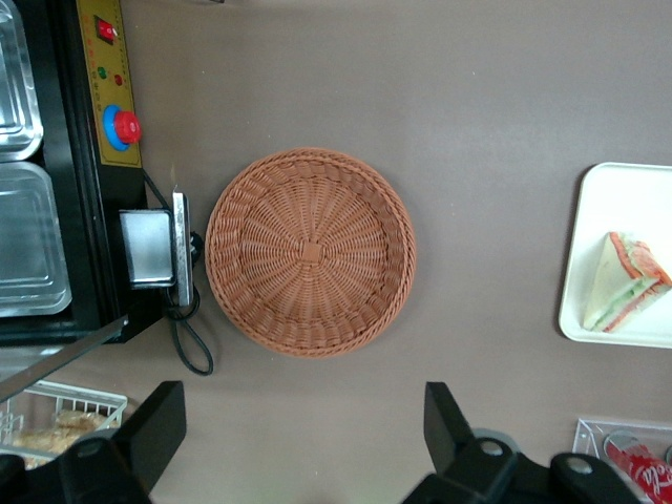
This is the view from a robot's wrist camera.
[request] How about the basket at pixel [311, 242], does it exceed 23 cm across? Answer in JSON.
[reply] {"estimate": true}
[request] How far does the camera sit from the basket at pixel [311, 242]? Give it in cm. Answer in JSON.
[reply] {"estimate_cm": 59.2}
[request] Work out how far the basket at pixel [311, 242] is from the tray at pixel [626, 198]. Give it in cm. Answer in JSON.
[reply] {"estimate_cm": 45.7}
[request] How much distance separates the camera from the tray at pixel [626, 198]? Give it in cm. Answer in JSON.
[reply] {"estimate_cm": 58.0}
